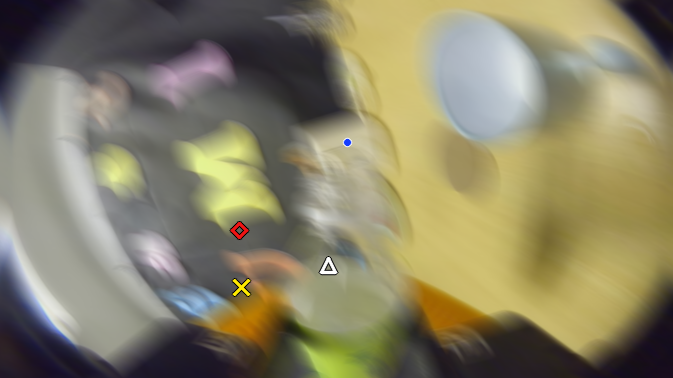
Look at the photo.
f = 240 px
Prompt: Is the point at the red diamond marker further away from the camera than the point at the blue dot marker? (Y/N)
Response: Y

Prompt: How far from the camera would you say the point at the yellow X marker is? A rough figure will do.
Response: 35 inches

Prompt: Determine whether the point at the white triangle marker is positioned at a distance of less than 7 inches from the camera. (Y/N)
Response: Y

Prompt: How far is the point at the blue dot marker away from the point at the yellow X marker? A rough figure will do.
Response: 34 inches

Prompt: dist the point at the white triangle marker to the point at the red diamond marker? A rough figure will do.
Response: 33 inches

